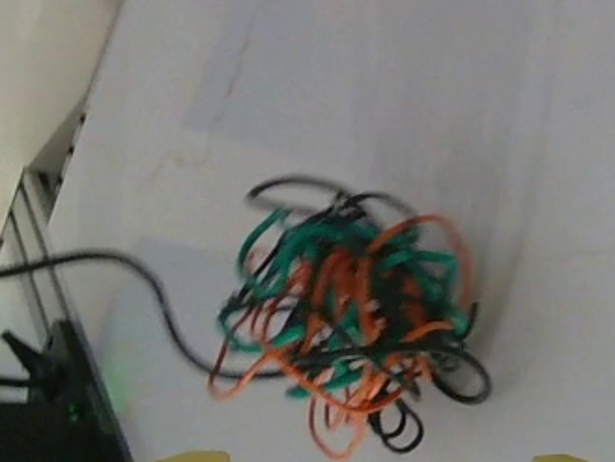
Question: Distance from the spot at x=185, y=225 to the spot at x=399, y=143?
1) 261 millimetres
2) 164 millimetres
3) 413 millimetres
4) 656 millimetres
Answer: 2

Question: If you measured straight from the spot at x=94, y=397 to the spot at x=71, y=81 with a ruler, what would you get?
1) 322 millimetres
2) 619 millimetres
3) 1191 millimetres
4) 168 millimetres
Answer: 1

Question: How far is the spot at x=185, y=225 from me, looking through this camera?
1) 232 millimetres
2) 395 millimetres
Answer: 2

Question: Tell me if the spot at x=578, y=208 is beyond 400 millimetres from the camera.
1) No
2) Yes
Answer: 1

Question: From where this photo was taken, how far away is the spot at x=45, y=358?
1) 502 millimetres
2) 330 millimetres
3) 142 millimetres
4) 217 millimetres
Answer: 1

Question: Is the distance from the camera to the spot at x=71, y=81 greater than the distance to the spot at x=531, y=380?
1) No
2) Yes
Answer: 2

Question: how far away is the spot at x=94, y=397 from the camera in this shot
1) 928 millimetres
2) 1940 millimetres
3) 444 millimetres
Answer: 3

